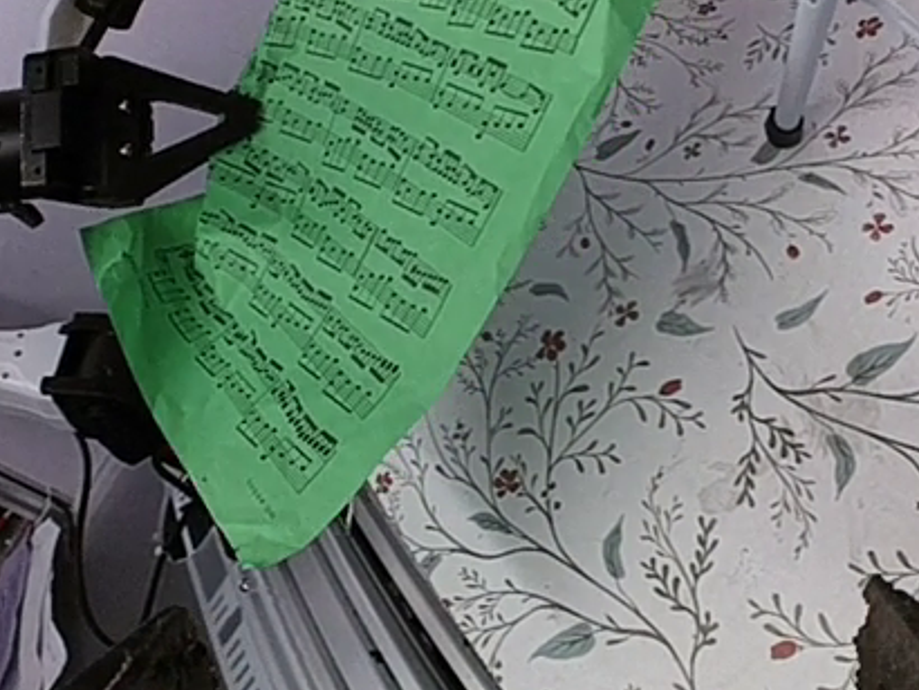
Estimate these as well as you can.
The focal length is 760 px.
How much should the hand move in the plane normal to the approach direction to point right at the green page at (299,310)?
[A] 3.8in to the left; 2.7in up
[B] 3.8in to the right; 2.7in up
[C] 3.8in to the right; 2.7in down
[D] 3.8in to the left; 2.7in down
D
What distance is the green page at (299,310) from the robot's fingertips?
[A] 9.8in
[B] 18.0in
A
